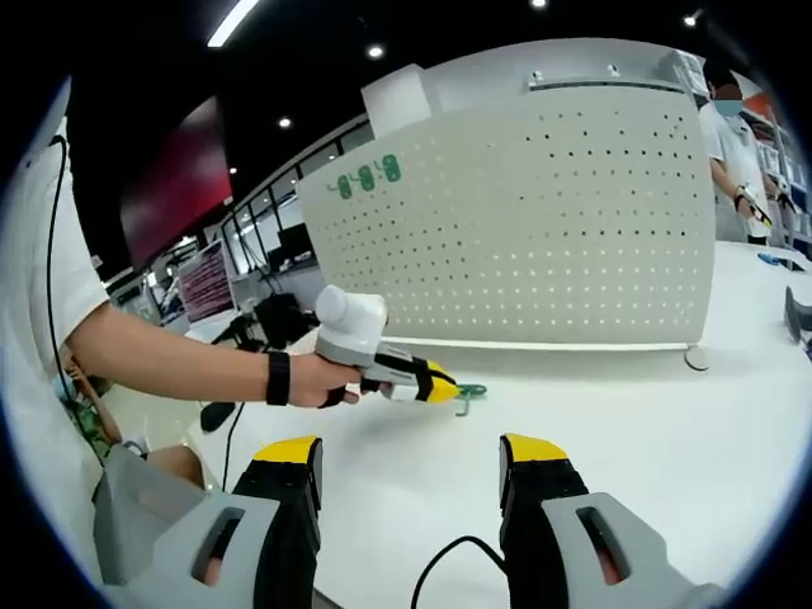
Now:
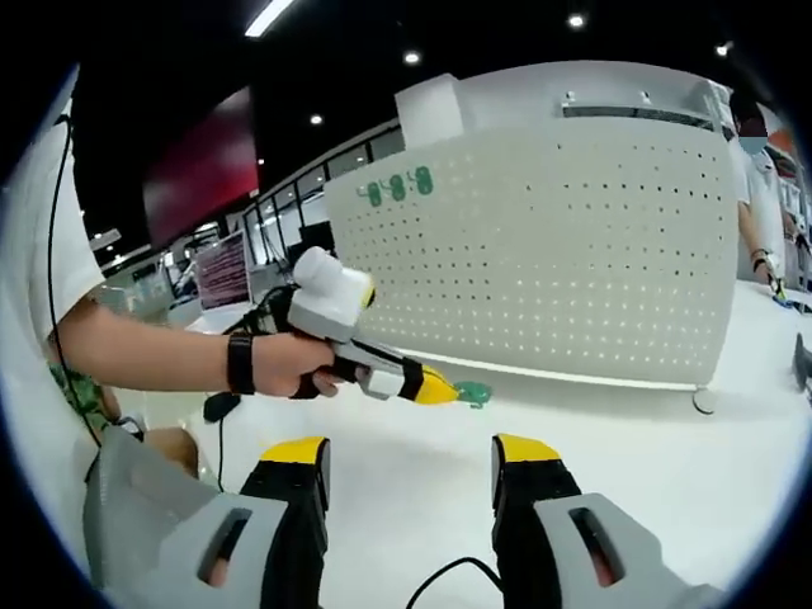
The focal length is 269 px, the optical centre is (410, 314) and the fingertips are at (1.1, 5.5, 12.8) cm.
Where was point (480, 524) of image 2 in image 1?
[481, 504]
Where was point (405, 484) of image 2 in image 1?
[403, 470]
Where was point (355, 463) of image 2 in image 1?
[352, 455]
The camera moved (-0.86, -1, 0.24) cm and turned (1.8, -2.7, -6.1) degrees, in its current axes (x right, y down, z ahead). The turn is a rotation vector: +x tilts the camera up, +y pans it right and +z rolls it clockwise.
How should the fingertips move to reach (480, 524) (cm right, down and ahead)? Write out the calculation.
Match in image 1: (481, 504)
Lens distortion: too large to triangulate
Estimated depth ≈ 19.1 cm
Right of the camera ≈ 6.6 cm
Down from the camera ≈ 20.1 cm
From the fingertips = (right, down, depth) − fingertips = (6.6, 20.1, 19.1) − (1.1, 5.5, 12.8) = (5.5, 14.6, 6.3) cm
Between the fingers? no
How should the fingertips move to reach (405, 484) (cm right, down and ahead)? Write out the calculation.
Match in image 1: (403, 470)
Lens distortion: too large to triangulate
Estimated depth ≈ 25.7 cm
Right of the camera ≈ -0.6 cm
Down from the camera ≈ 19.0 cm
From the fingertips = (right, down, depth) − fingertips = (-0.6, 19.0, 25.7) − (1.1, 5.5, 12.8) = (-1.7, 13.5, 12.9) cm
Between the fingers? no
